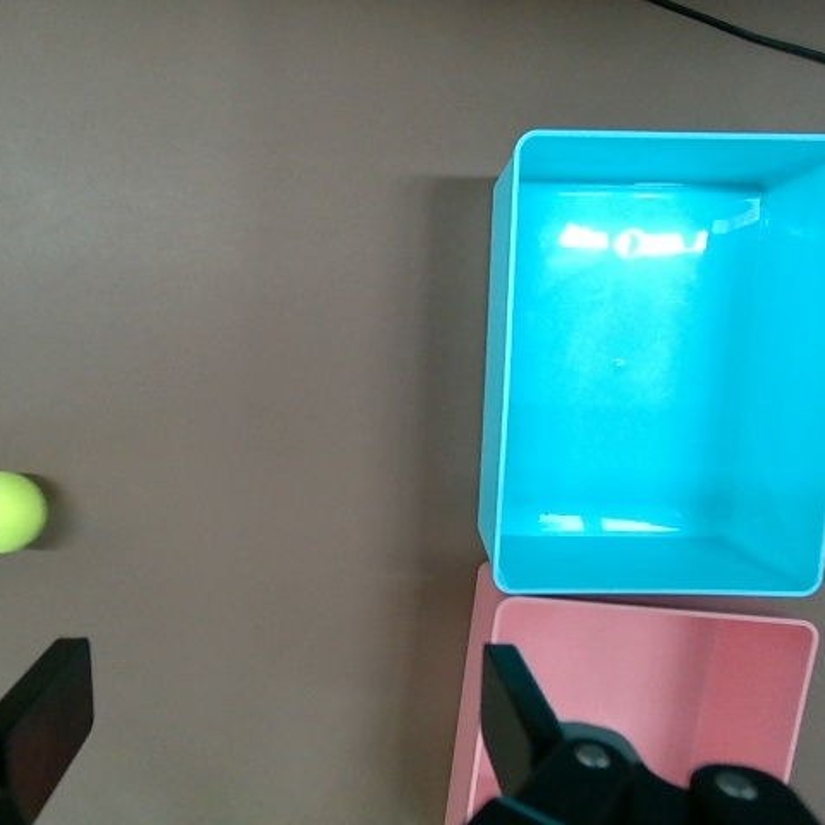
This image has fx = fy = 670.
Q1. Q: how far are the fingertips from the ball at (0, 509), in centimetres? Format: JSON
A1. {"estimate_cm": 39}

